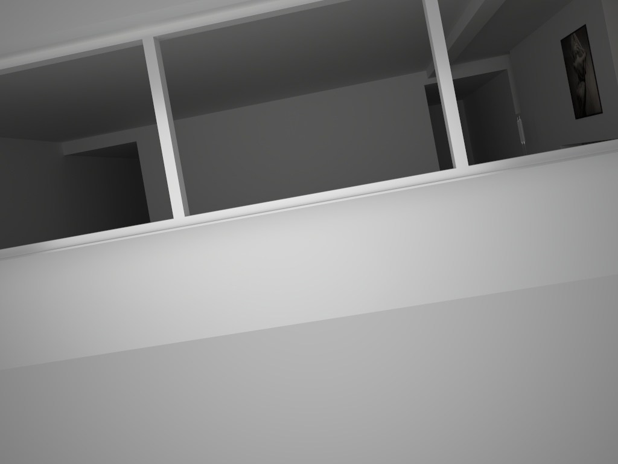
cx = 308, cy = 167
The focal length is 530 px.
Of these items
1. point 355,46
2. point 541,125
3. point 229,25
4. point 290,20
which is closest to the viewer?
point 229,25

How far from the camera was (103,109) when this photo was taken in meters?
7.39

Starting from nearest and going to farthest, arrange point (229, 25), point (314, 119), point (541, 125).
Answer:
point (229, 25) → point (541, 125) → point (314, 119)

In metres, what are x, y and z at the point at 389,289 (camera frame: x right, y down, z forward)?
(0.58, 0.87, 3.85)

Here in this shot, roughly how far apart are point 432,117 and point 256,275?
9.91 meters

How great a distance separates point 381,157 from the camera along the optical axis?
9.18 meters

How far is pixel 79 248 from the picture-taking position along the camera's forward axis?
13.4 ft

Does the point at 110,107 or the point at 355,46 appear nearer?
the point at 355,46

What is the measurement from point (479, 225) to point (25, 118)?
6.09 m

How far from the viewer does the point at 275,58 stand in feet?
20.6

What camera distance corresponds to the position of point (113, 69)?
547cm

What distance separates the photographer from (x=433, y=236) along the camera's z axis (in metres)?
3.82

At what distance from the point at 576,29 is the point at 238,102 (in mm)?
5086

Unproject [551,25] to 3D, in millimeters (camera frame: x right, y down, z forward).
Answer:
(3102, -1825, 6785)

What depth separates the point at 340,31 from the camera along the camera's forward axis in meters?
5.60

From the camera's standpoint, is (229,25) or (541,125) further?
(541,125)

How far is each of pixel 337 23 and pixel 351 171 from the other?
4239mm

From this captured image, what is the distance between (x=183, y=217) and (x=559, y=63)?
5374 mm

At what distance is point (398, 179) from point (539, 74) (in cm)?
502

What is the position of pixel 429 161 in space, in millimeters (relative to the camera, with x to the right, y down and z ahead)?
(2061, -122, 9097)

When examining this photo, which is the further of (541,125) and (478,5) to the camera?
(541,125)

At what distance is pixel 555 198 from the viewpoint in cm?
374

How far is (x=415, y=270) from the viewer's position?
12.6 feet
